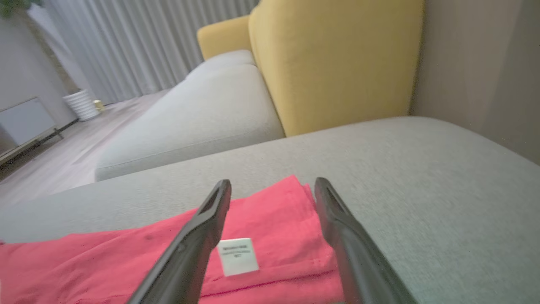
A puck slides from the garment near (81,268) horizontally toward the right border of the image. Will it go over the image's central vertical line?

yes

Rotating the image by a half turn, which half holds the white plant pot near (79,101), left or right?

right

